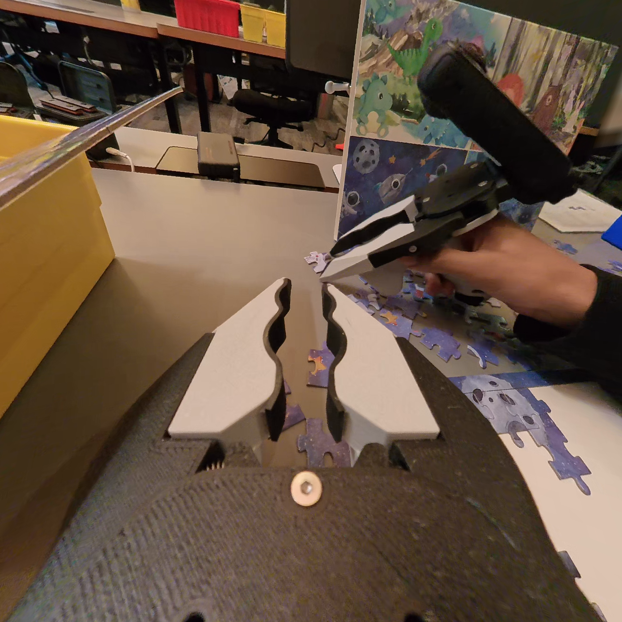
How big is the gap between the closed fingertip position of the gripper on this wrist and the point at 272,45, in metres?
1.61

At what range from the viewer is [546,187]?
0.568 feet

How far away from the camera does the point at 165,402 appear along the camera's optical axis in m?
0.07

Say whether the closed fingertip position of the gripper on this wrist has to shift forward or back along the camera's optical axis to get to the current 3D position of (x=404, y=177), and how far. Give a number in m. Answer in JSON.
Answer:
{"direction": "forward", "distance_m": 0.148}

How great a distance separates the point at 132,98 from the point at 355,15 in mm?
2676

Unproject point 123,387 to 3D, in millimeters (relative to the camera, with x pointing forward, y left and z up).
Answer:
(171, 122, -50)

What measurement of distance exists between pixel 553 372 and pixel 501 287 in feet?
0.36

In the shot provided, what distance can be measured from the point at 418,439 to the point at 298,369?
14.1cm

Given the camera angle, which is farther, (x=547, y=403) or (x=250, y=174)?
(x=250, y=174)

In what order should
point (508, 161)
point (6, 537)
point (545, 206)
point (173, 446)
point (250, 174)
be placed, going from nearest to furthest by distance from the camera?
point (173, 446)
point (6, 537)
point (508, 161)
point (250, 174)
point (545, 206)

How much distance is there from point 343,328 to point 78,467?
0.531ft

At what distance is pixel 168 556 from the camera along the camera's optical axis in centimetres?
4.2

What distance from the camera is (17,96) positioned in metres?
0.32

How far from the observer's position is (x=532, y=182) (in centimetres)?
17.3

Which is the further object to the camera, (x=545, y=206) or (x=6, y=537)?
(x=545, y=206)

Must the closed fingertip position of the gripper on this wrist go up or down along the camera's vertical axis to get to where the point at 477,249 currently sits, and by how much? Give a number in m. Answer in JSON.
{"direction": "up", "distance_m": 0.035}

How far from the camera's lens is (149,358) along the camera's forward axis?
0.610ft

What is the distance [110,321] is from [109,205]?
0.595 ft

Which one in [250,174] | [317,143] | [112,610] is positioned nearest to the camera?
[112,610]

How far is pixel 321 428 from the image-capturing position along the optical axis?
0.17 m

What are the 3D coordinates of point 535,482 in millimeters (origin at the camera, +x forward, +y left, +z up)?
(170, -147, -112)

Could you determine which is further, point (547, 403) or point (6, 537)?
point (547, 403)

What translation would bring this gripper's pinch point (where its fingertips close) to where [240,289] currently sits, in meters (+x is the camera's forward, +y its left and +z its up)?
(0.093, 0.066, 0.006)

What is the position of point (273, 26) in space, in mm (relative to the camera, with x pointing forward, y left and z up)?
(1158, 166, 1261)

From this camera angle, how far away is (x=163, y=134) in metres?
0.47

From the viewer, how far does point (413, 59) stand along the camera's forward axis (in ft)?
0.82

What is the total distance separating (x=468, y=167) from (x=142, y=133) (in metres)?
0.52
